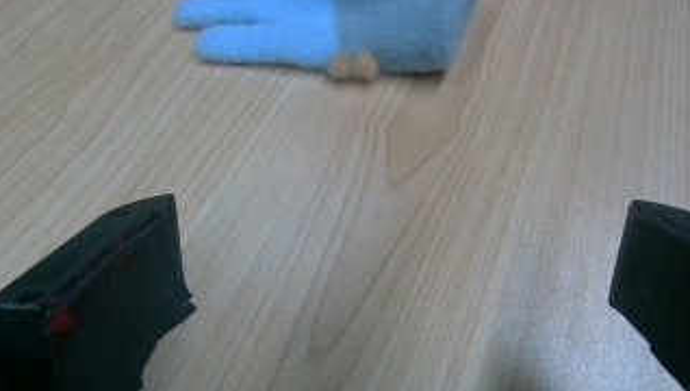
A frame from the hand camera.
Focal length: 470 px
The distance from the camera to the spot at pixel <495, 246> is 5.2 in.
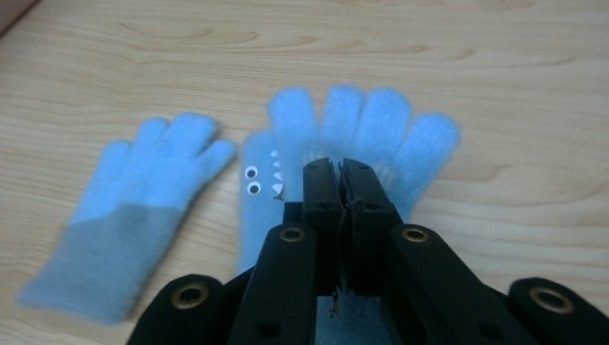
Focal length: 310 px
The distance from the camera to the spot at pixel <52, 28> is 11.4 in.
